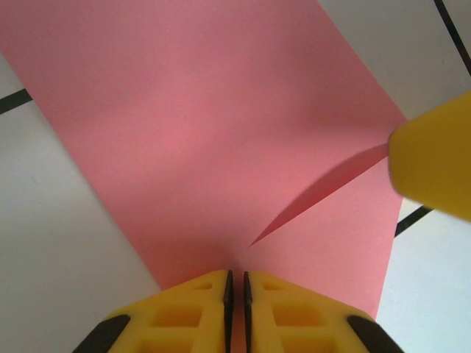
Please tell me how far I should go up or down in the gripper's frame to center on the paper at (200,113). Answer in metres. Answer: Up: 0.049 m
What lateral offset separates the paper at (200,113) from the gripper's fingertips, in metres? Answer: Left: 0.013 m
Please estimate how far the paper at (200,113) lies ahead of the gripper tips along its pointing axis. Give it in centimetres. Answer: 2.6 cm
